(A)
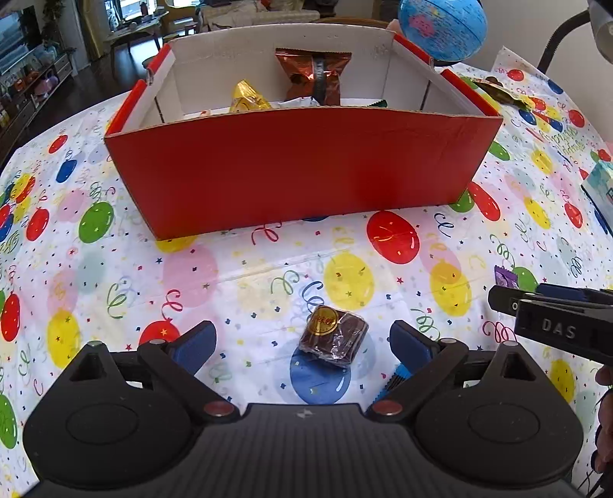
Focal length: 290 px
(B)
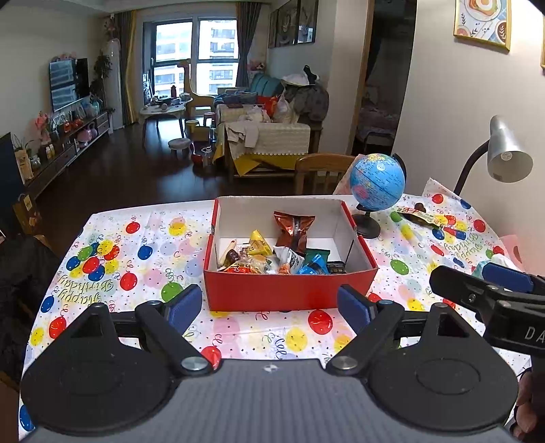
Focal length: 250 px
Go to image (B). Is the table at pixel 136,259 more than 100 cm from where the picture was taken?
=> nope
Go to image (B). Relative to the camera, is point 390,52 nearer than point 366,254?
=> nope
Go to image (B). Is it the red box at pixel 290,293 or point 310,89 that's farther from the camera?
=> Probably point 310,89.
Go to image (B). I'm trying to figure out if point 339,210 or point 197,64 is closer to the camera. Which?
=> Should be point 339,210.
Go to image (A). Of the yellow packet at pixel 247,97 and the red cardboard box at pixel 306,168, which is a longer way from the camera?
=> The yellow packet sits farther back.
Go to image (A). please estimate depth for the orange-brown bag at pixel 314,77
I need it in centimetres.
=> It's roughly 27.1 cm from the lens.
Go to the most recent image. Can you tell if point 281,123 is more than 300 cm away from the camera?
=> nope
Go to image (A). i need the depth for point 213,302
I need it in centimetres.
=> I'd estimate 19.4 cm.
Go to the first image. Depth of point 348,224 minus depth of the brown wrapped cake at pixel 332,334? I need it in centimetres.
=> by 7.3 cm
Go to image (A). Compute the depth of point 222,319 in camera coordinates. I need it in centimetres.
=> Somewhere near 18.8 cm.
